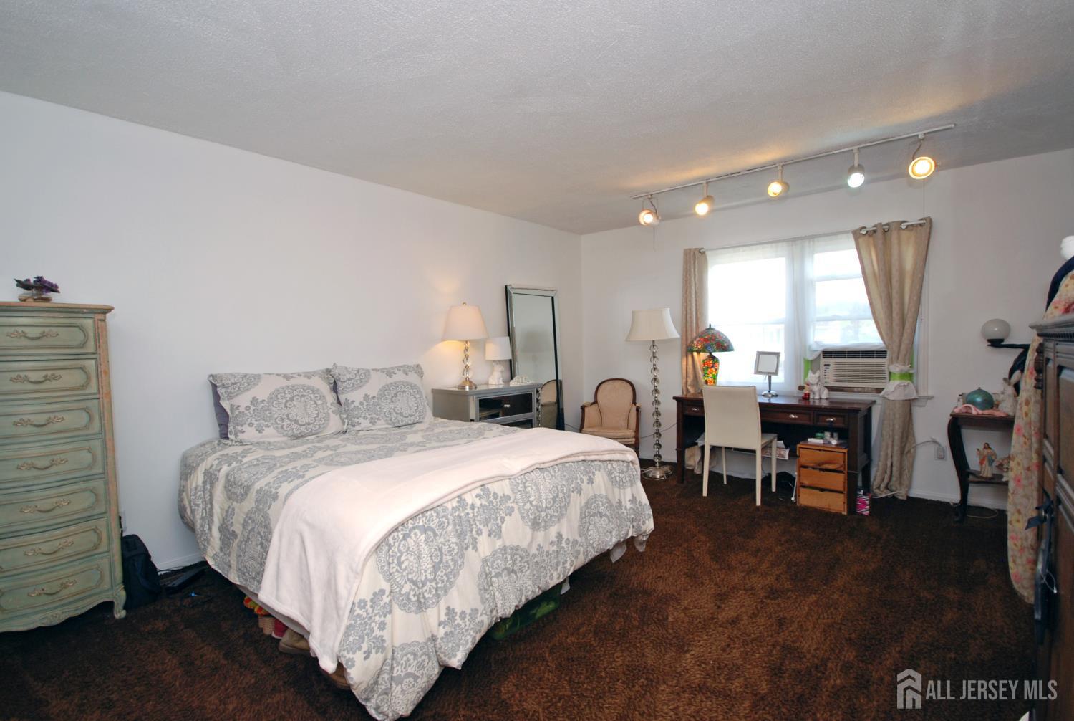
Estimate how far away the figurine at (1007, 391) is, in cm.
292.0
